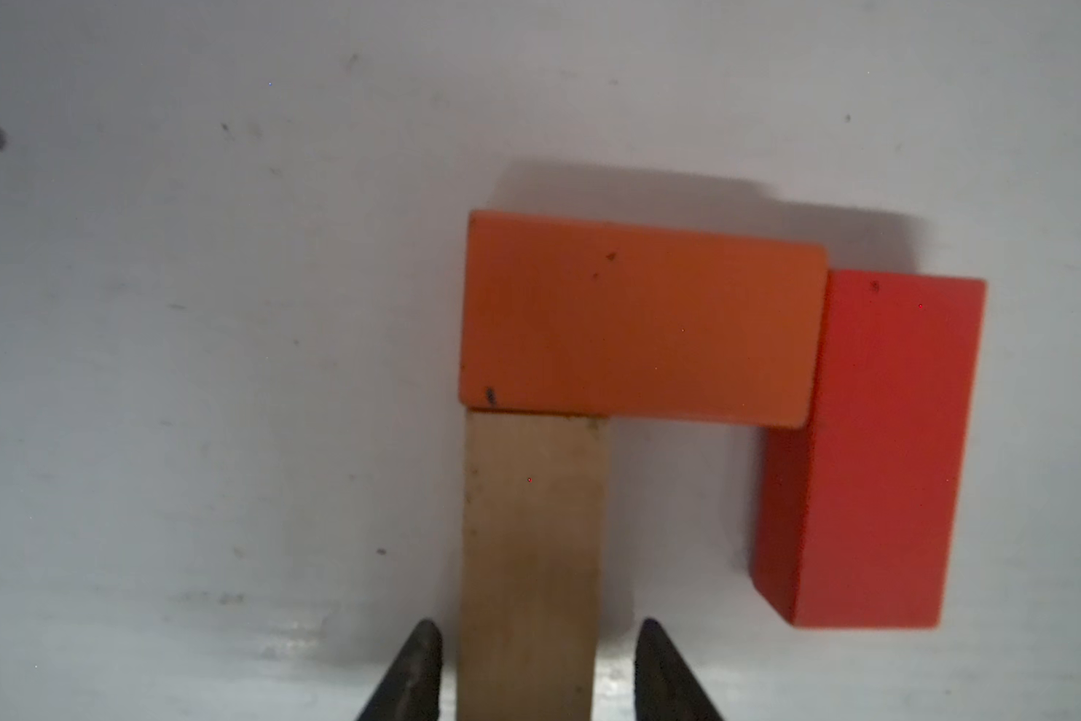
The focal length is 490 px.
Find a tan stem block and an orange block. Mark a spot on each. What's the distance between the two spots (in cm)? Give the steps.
Tan stem block: at (532, 582), depth ≈ 8.4 cm
Orange block: at (640, 320), depth ≈ 8.0 cm
Offset across the image ≈ 4.5 cm
Depth offset = 8.4 − 8.0 = 0.4 cm
Distance = √(offset across the image² + depth offset²) = √(4.5² + 0.4²) = 4.5 cm
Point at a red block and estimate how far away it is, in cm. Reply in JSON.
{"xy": [867, 452], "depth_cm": 8.5}
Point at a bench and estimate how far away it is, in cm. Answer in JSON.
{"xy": [140, 392], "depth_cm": 8.9}
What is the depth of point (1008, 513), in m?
0.103
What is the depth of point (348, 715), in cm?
10.0
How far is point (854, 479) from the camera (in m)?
0.085
